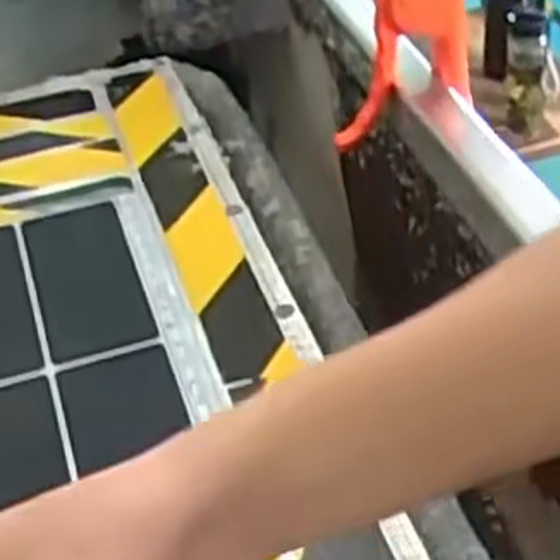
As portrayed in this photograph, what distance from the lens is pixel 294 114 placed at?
1119 millimetres

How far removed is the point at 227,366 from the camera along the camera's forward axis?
56.6 cm

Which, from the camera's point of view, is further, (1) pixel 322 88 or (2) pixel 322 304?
(1) pixel 322 88

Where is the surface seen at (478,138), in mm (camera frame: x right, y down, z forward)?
(116, -83, 646)

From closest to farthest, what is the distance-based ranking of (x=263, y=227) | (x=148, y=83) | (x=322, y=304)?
1. (x=322, y=304)
2. (x=263, y=227)
3. (x=148, y=83)

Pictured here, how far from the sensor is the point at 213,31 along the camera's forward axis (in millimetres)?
934

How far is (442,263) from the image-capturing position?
70.2 centimetres

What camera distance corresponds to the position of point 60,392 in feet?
1.90

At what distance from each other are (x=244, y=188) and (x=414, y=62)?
153 mm

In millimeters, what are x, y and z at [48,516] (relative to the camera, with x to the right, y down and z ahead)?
(-70, 72, 340)

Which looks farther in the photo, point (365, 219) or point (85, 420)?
point (365, 219)

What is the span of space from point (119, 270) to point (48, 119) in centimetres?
16.2

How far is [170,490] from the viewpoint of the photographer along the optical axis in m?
0.34

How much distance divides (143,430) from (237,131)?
265mm

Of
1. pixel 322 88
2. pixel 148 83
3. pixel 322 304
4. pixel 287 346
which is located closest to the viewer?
pixel 287 346

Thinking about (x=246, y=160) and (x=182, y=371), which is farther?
(x=246, y=160)

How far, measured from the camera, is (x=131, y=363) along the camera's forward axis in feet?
1.92

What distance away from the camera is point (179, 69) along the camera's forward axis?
83.0 cm

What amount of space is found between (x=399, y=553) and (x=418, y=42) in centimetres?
29.3

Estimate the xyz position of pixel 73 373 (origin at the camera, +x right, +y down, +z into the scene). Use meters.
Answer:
(-0.106, 0.048, 0.575)

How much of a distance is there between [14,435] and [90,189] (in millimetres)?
184

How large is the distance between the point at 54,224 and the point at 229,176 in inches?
4.48

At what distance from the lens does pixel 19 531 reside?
13.22 inches
